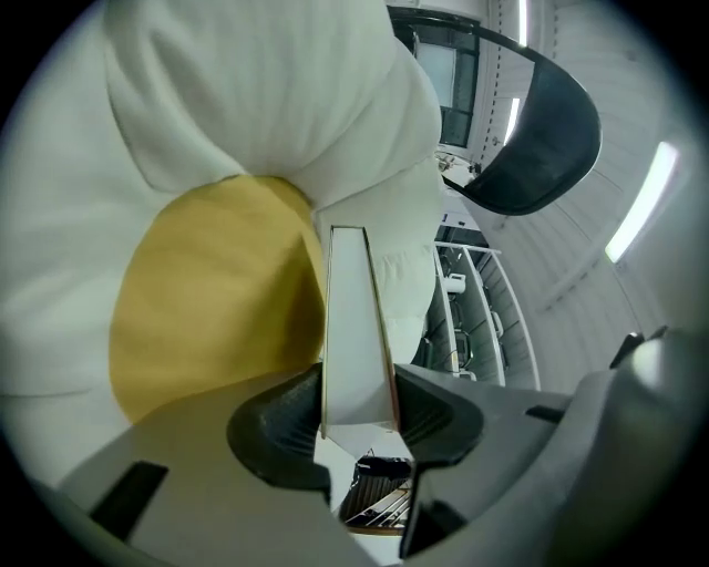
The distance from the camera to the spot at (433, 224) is 0.391 metres.
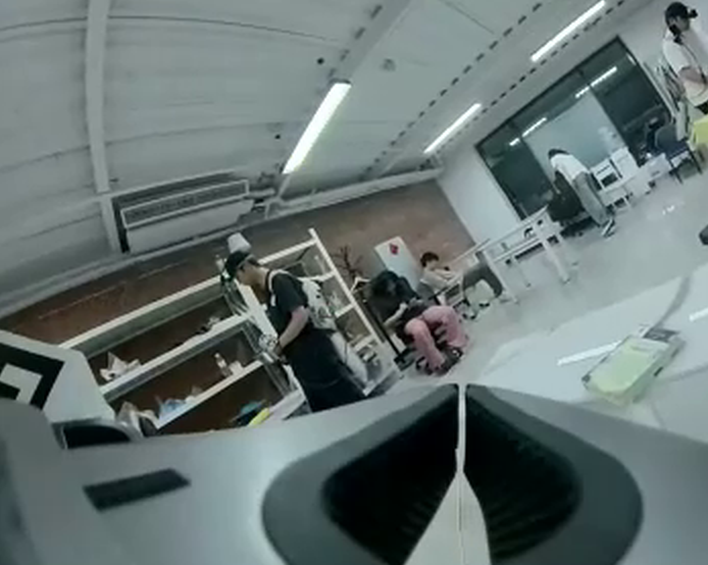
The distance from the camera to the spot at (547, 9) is 2.273 metres.
